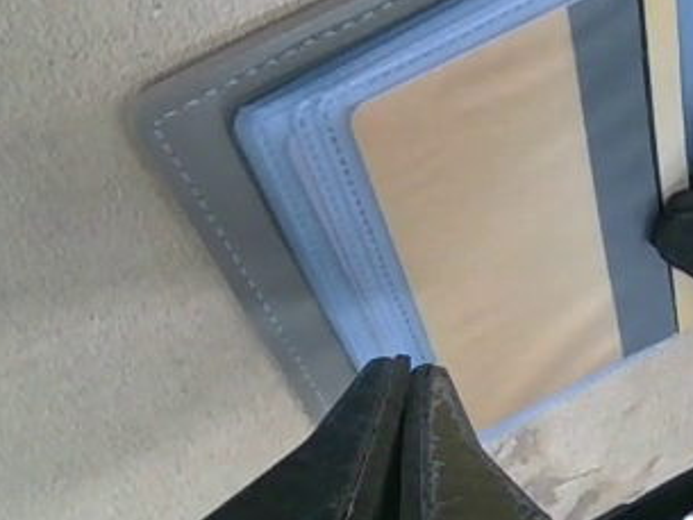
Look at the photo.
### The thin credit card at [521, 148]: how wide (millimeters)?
53 mm

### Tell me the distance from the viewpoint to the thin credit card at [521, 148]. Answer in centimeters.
15.9 cm

